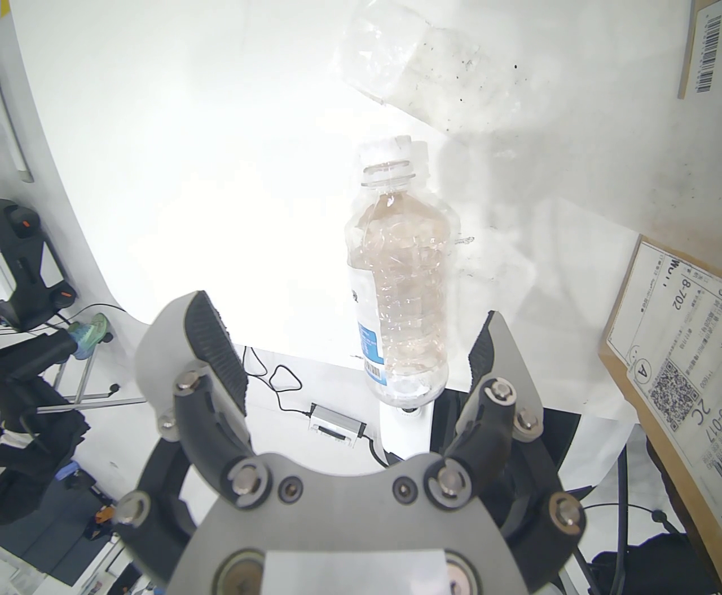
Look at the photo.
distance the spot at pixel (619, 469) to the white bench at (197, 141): 138.0 centimetres
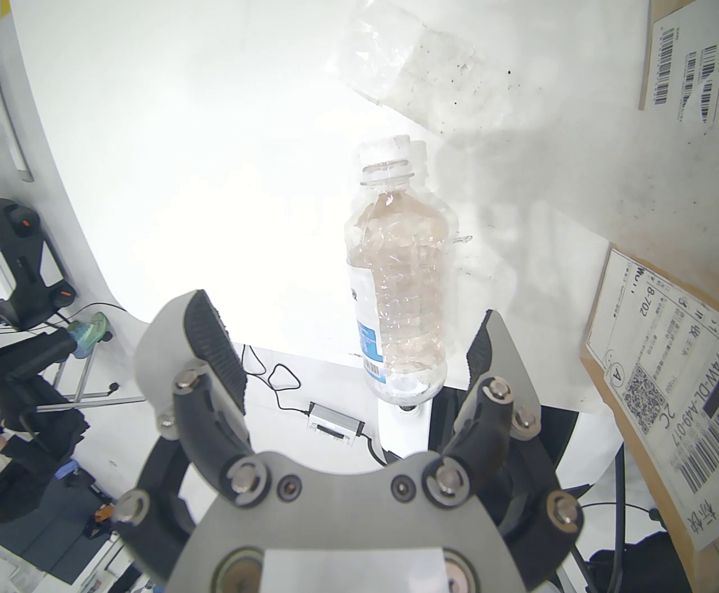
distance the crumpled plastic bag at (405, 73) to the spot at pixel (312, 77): 6.1 centimetres
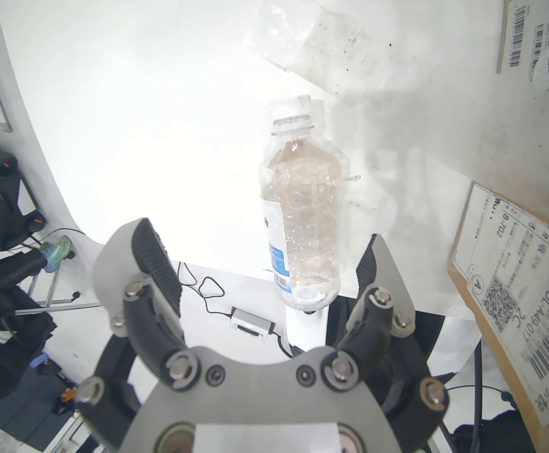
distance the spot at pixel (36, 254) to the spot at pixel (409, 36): 211.9 centimetres
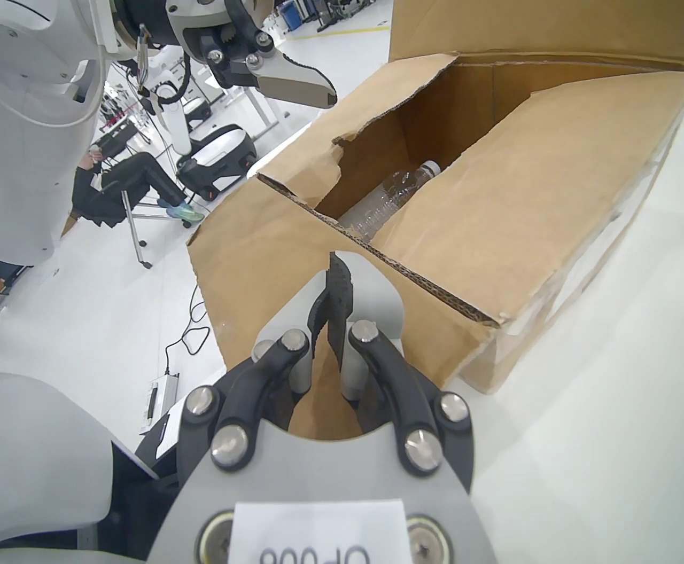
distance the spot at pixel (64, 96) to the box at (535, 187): 38.2 centimetres
